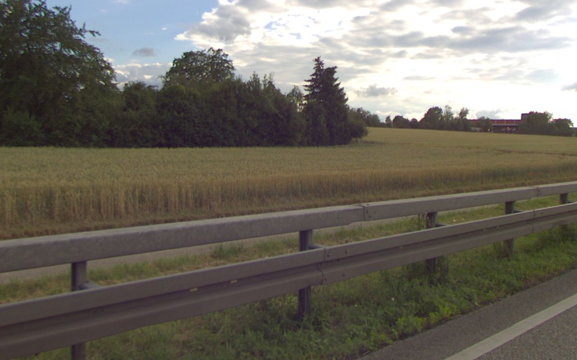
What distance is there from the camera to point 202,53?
2415 inches

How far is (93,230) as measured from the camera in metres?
12.0

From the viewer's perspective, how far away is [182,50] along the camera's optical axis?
61174 mm

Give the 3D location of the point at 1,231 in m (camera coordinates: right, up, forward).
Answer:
(-6.19, -1.07, 10.82)

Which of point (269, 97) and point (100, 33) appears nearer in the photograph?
point (100, 33)

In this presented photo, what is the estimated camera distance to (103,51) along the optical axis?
3615 cm

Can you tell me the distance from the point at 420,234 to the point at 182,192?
22.3 feet

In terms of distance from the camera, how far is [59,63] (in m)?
33.2

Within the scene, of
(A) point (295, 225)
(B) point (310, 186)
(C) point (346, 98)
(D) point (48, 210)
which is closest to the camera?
(D) point (48, 210)

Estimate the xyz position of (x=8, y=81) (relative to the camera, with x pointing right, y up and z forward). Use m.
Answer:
(-19.47, 6.56, 34.17)

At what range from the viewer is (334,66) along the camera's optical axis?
2134 inches

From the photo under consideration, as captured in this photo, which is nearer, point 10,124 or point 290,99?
point 10,124

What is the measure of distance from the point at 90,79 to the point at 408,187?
24439 mm

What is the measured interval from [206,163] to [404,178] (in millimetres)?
8436

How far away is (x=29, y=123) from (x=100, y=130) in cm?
489

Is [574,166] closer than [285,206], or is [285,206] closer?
[285,206]

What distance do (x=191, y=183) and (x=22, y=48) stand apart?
2360 cm

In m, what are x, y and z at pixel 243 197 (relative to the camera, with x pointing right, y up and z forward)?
(-1.45, -0.53, 16.15)

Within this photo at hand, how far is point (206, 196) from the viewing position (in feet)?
49.9

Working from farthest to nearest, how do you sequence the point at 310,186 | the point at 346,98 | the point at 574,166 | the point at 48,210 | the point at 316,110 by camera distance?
the point at 346,98, the point at 316,110, the point at 574,166, the point at 310,186, the point at 48,210

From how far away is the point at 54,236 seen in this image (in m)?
11.3

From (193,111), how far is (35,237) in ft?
96.1

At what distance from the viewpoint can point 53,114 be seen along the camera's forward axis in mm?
36004
